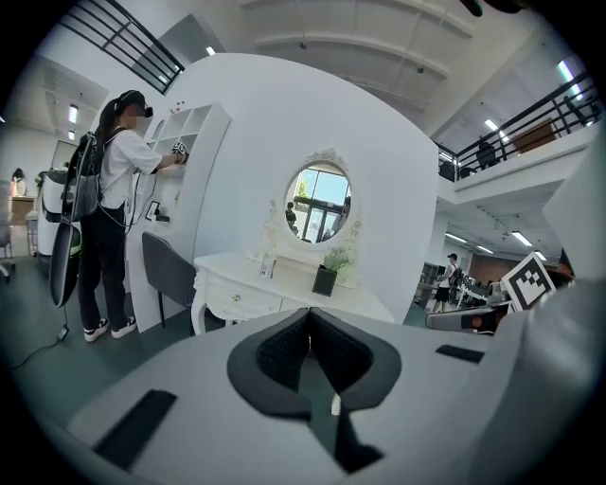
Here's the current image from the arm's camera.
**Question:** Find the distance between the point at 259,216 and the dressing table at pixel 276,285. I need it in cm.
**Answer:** 57.2

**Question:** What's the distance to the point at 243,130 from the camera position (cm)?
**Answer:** 100.7

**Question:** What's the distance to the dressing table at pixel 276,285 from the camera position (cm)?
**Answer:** 60.6

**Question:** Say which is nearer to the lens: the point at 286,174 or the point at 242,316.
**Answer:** point at 242,316

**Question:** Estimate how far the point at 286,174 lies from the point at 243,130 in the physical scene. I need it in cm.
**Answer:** 63.1

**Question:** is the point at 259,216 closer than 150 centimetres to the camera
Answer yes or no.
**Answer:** yes

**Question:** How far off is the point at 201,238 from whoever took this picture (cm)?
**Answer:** 108.9

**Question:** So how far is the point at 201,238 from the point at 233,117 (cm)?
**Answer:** 115.7

